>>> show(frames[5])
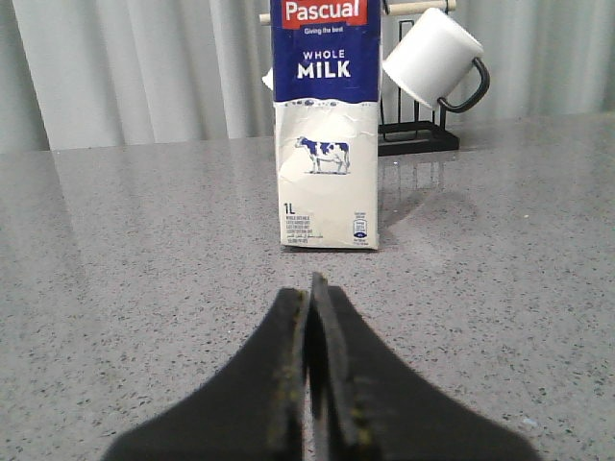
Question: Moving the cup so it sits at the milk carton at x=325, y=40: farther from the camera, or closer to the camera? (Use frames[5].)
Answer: Closer

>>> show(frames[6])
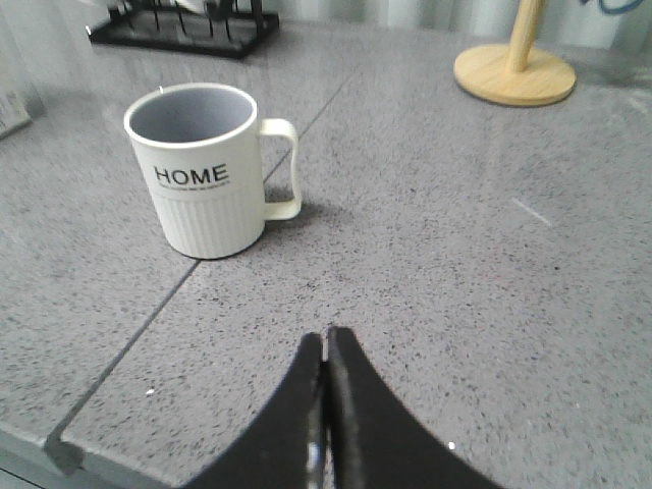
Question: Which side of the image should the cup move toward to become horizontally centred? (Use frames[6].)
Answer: Right

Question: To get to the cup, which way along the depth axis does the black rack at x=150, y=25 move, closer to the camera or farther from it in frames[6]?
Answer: Closer

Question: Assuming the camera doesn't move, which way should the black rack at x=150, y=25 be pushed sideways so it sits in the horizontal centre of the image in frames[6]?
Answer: Right

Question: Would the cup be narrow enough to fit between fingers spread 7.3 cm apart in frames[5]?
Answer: No

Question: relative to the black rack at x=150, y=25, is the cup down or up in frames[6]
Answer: Down

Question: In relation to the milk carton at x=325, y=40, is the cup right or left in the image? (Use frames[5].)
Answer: Right

